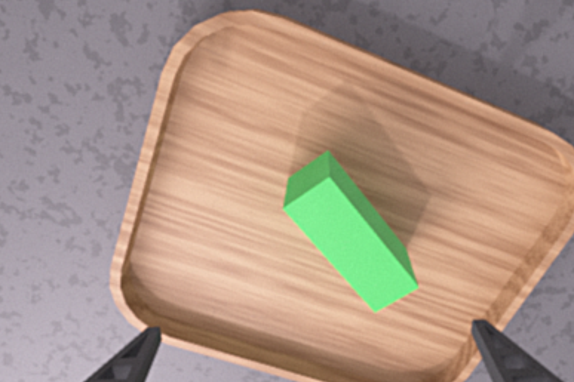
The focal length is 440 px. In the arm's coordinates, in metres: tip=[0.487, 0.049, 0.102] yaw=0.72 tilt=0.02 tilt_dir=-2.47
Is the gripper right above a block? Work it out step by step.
Block: at (349, 231)
Where the gripper would land: (318, 224)
Offset right in the picture ≈ 0.012 m
Offset up in the picture ≈ 0.014 m
Picture right, in the arm's axes = (cos(yaw), sin(yaw)) = (cos(0.72), sin(0.72)) = (0.752, 0.659)
Picture up, in the arm's axes = (-sin(yaw), cos(yaw)) = (-0.659, 0.752)
Move = offset right × picture right + offset up × picture up = 0.012 × (0.752, 0.659) + 0.014 × (-0.659, 0.752) = (0.000, 0.018) m
Goal = tip + move = (0.487, 0.049) + (0.000, 0.018) = (0.487, 0.067) m
Distance to move = √(0.000² + 0.018²) = 0.018 m
Lined up (within 0.02 m)? 0.018 < 0.02, so yes
